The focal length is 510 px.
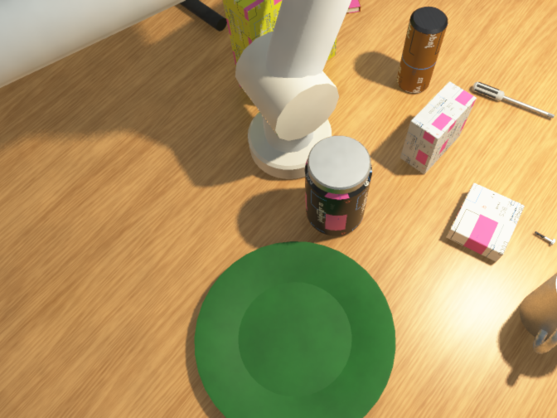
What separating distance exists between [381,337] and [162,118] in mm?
480

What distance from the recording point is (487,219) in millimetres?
677

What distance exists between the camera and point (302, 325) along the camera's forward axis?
65.3 cm

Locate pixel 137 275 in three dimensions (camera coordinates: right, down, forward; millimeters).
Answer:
(-194, 92, 702)

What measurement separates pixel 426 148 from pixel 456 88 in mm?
93

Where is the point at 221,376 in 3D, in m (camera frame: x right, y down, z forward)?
(-0.069, 0.205, 0.623)

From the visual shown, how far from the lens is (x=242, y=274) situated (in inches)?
26.72

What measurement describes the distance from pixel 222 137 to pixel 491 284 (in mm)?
446

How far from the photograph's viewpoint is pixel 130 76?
2.833 ft

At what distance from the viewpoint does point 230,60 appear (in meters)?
0.868

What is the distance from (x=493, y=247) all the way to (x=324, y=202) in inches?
9.29

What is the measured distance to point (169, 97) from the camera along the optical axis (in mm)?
839

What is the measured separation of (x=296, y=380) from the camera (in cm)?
62.3

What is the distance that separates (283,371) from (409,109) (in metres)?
0.446

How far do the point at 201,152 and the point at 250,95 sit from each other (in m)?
0.168

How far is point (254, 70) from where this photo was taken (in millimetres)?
632

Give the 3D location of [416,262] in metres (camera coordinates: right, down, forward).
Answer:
(0.188, 0.073, 0.686)

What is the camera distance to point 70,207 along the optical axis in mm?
757
